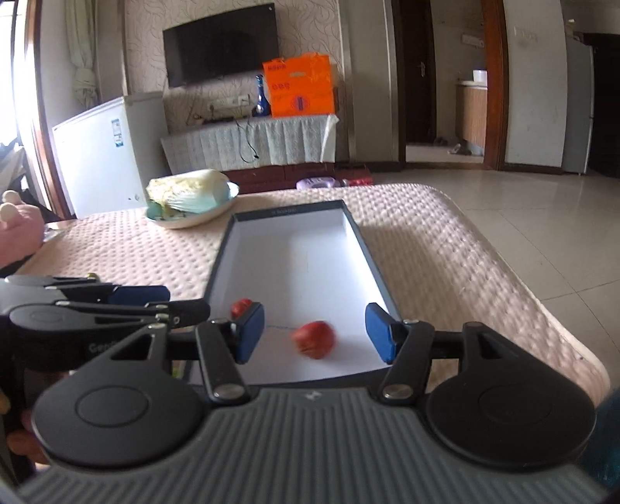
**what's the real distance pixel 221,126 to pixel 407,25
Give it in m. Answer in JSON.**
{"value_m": 2.527}

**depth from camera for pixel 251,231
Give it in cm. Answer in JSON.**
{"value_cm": 43.6}

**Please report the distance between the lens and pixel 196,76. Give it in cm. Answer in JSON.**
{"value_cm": 181.6}

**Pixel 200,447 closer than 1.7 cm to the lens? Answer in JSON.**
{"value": false}

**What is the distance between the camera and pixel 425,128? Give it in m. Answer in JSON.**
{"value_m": 3.090}

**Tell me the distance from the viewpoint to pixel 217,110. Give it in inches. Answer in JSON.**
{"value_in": 79.5}

